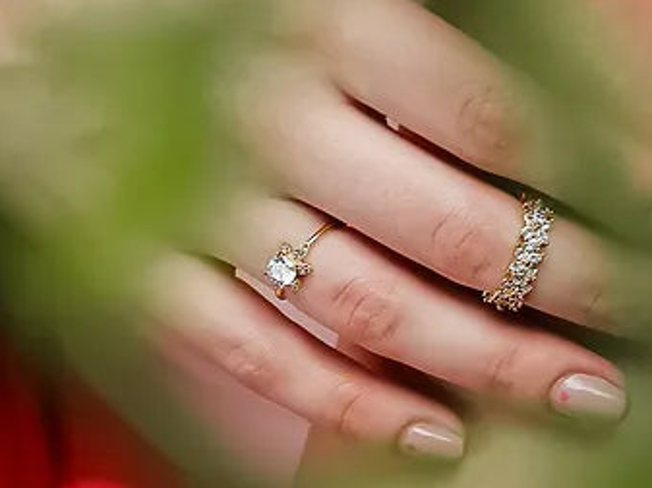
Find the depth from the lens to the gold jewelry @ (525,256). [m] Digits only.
0.39
